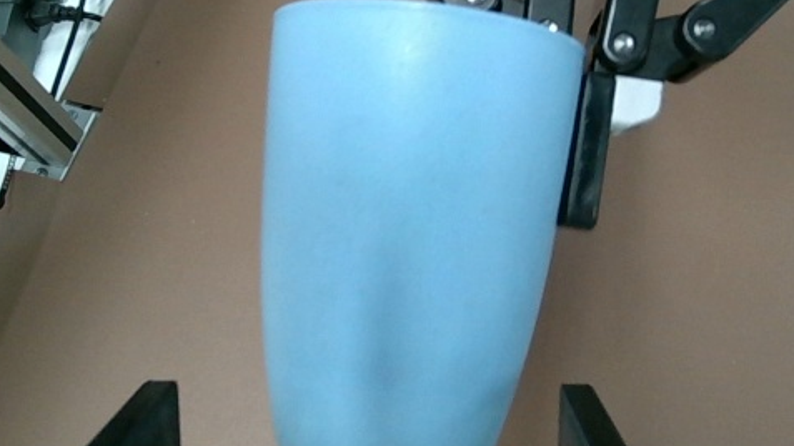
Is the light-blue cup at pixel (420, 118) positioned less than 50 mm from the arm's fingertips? No
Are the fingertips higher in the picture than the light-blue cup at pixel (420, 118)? No
